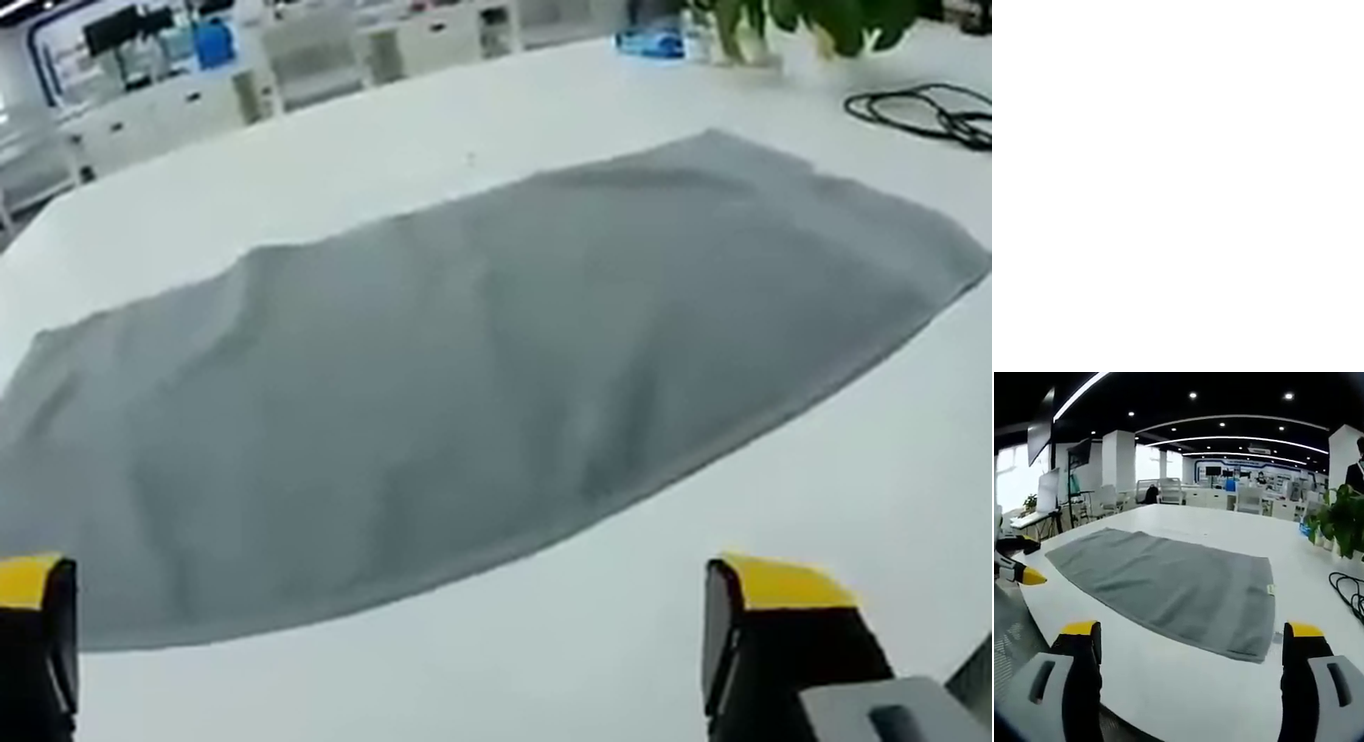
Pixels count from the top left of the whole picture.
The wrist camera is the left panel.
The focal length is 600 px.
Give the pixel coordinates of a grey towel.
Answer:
[465,370]

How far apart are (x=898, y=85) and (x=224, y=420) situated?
938mm

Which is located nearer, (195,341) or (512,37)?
(195,341)

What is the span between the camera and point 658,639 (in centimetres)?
18.8

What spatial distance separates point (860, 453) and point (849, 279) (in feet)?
0.492

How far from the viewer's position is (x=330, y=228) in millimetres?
510

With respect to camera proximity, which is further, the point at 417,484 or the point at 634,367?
the point at 634,367

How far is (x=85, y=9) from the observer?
4.442m

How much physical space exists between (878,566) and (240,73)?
2.989 m

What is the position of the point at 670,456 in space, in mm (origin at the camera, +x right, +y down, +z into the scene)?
(77, 39, 254)

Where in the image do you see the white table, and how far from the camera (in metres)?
(465, 738), 0.169 metres

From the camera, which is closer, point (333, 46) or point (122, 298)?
point (122, 298)

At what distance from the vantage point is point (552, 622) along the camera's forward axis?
20.1 centimetres

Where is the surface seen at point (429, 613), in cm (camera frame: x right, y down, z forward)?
(-2.3, 9.1, 21.0)

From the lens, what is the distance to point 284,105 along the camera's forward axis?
2517mm

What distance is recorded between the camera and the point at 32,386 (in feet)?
1.210

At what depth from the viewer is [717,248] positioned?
1.264ft

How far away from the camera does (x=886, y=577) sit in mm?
181

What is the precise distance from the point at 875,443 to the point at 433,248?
1.103 feet
